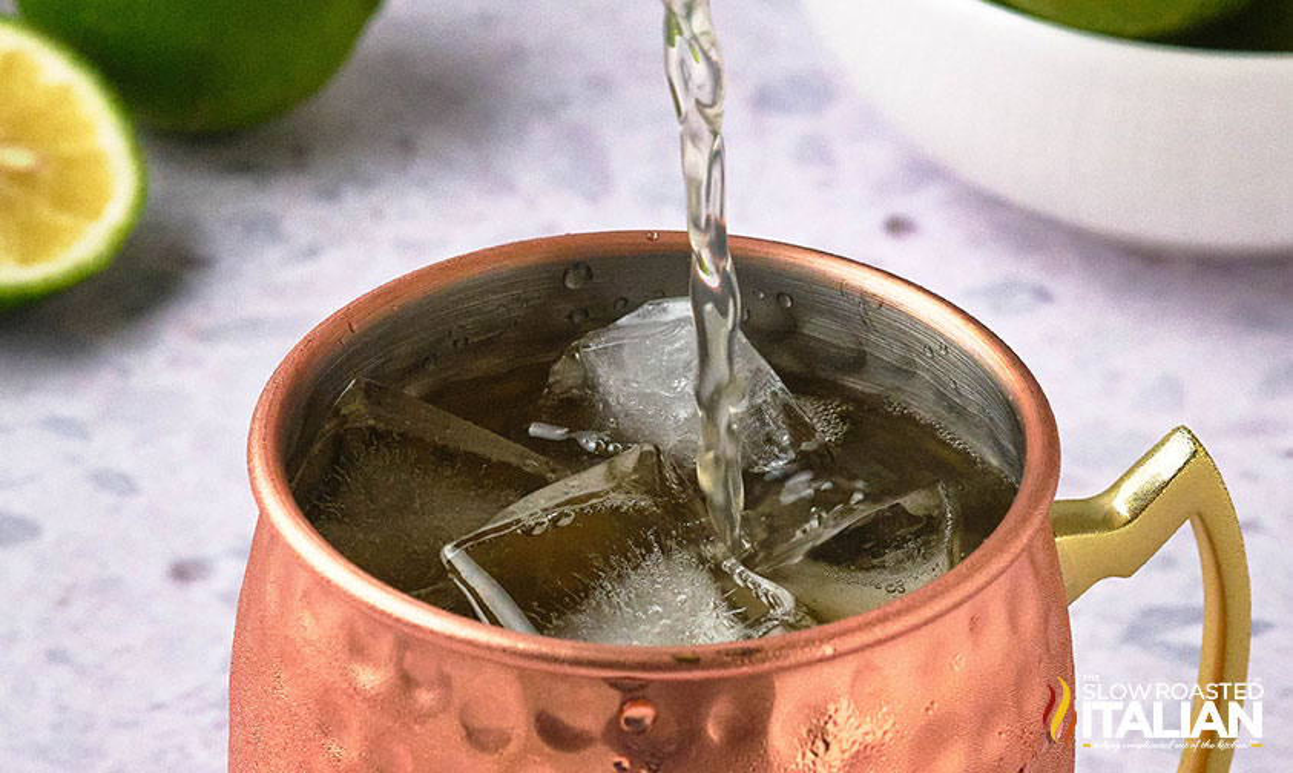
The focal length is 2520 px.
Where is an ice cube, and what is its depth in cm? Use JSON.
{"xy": [614, 563], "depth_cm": 25.0}
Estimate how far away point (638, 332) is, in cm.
28.3
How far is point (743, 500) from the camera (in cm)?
27.5
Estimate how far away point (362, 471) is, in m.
0.27
